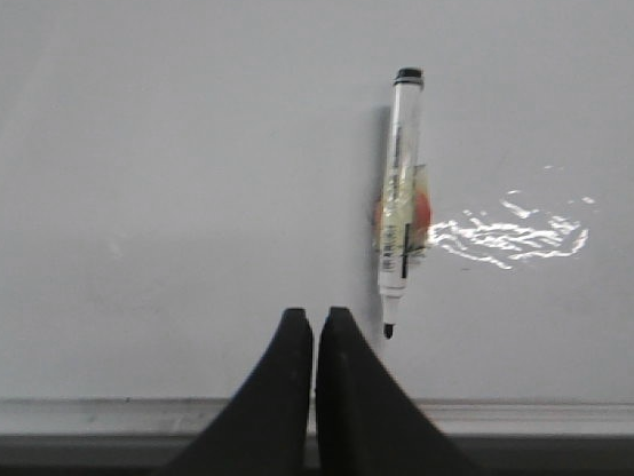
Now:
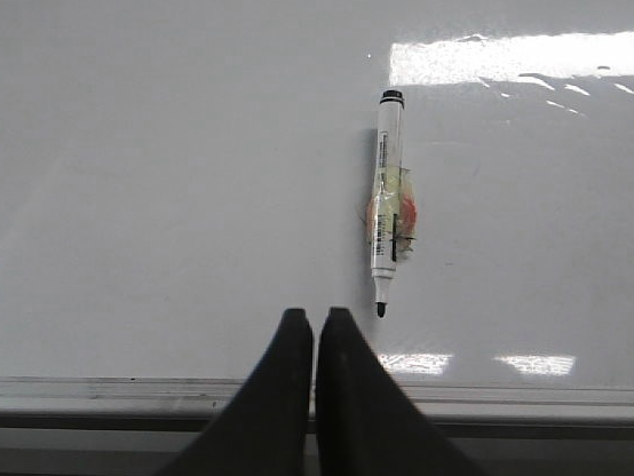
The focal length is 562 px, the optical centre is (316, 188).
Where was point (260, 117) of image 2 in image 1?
[250, 94]
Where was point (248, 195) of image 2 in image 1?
[241, 191]
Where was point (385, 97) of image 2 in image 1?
[400, 78]
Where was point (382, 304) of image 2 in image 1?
[390, 326]
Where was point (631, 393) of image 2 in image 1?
out of view
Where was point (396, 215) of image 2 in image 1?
[408, 225]
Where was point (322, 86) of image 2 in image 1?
[322, 52]
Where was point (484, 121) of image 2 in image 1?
[514, 98]
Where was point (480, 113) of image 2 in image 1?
[509, 88]
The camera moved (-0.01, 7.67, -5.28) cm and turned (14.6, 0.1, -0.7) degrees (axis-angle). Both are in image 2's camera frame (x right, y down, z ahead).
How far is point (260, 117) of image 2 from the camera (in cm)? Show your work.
In image 1: (250, 94)
Lens distortion: small
Corrected for the turn = (250, 94) rotated by (-14.6, -0.1, 0.7) degrees = (250, 237)
Disparity in y = 237 − 117 = 120 px
Pixels from centre = 237 − 188 = 49 px
Depth = (focal length × move down − pixels from centre × move ahead) / disparity = (562 × 7.67 − 49 × (-5.28)) / 120 = (4310.54 − (-258.72)) / 120 = 4569.26 / 120 = 38.1 cm
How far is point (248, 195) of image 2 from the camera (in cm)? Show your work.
In image 1: (241, 191)
Lens distortion: small
Corrected for the turn = (241, 191) rotated by (-14.6, -0.1, 0.7) degrees = (236, 337)
Disparity in y = 337 − 195 = 142 px
Pixels from centre = 337 − 188 = 149 px
Depth = (focal length × move down − pixels from centre × move ahead) / disparity = (562 × 7.67 − 149 × (-5.28)) / 142 = (4310.54 − (-786.72)) / 142 = 5097.26 / 142 = 35.9 cm
